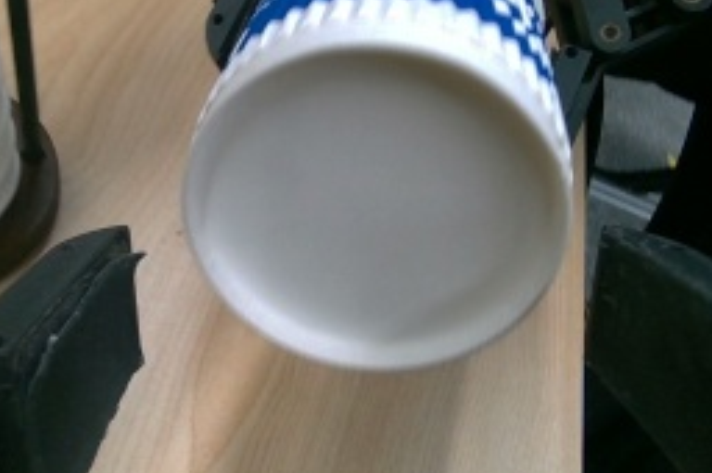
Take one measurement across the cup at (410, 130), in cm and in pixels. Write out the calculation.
Actual size ≈ 4.8 cm
Edges: (196, 130), (563, 130)
Size in pixels = 563 - 196 = 367 px
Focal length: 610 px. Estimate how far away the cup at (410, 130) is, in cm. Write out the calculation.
Depth = focal length × actual size / size in pixels = 610 × 4.8 / 367 = 8.0 cm
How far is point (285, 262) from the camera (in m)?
0.091
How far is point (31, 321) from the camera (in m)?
0.069
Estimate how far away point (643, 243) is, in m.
0.084
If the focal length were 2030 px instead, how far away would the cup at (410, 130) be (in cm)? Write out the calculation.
Depth = focal length × actual size / size in pixels = 2030 × 4.8 / 367 = 26.6 cm
